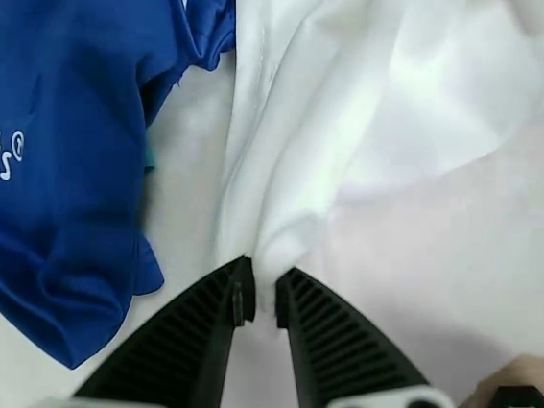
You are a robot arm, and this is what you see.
> nearer the camera? the point at [7, 237] or the point at [362, 392]
point at [362, 392]
> camera-to-point at [152, 242] minus camera-to-point at [484, 260]? In centimeters, please. Leave out the unit.
5.2
> Is the point at [378, 133] out past 38 cm from the camera?
No.
> Camera-to-point at [90, 46] range? In centimeters, please. Leave out the unit.
14.0
> In this picture, how far from the camera is the point at [240, 79]? In centimeters, please. Leave out the unit.
16.8
